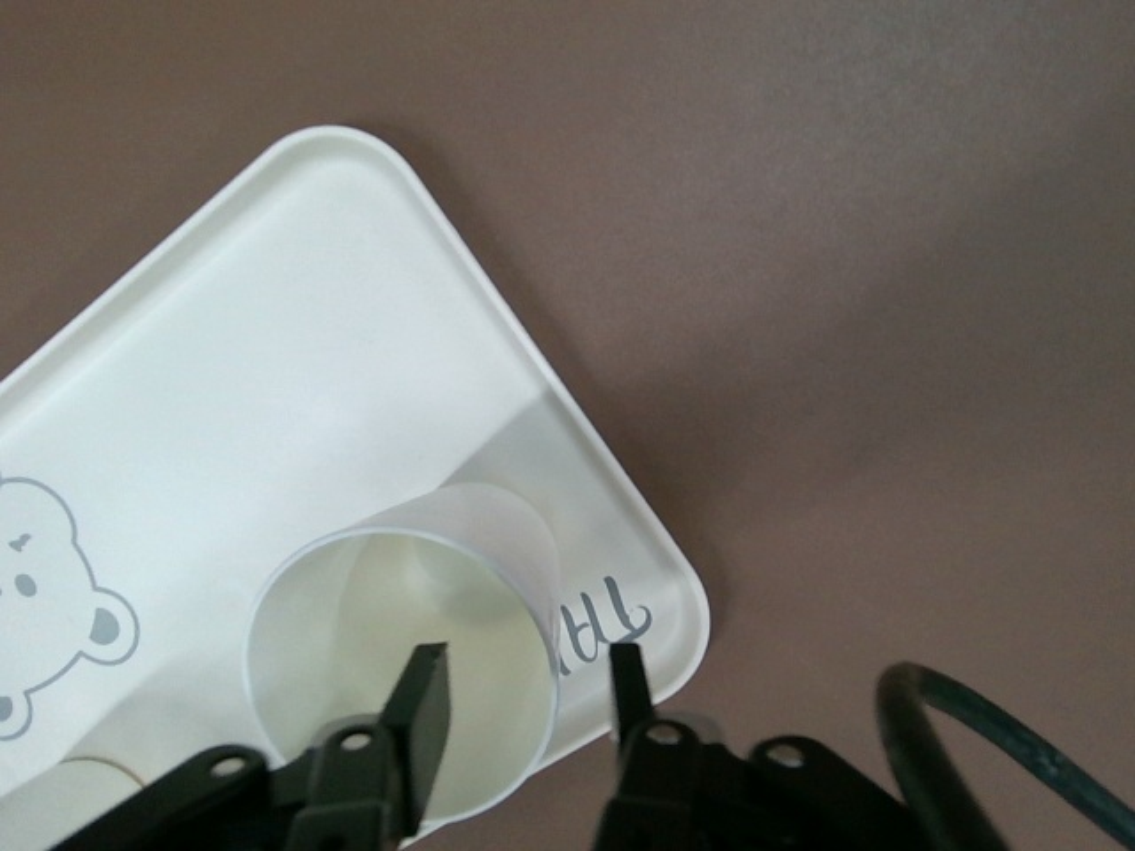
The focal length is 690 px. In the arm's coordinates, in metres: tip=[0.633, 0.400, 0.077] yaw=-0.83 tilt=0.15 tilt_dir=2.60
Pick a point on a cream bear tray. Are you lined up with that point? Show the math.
Cream bear tray: pixel (309, 362)
Where the gripper would land: (568, 569)
Gap right in the picture: about -0.090 m
Gap up in the picture: about 0.071 m
Picture right, in the arm's axes = (cos(yaw), sin(yaw)) = (cos(-0.83), sin(-0.83)) = (0.675, -0.738)
Picture up, in the arm's axes = (-sin(yaw), cos(yaw)) = (0.738, 0.675)
Move = gap right * picture right + gap up * picture up = -0.090 * (0.675, -0.738) + 0.071 * (0.738, 0.675) = (-0.008, 0.114) m
Goal = tip + move = (0.633, 0.400) + (-0.008, 0.114) = (0.625, 0.514) m
Distance to move = sqrt((-0.008)^2 + 0.114^2) = 0.114 m
Lined up (within 0.02 m)? 0.114 >= 0.02, so no
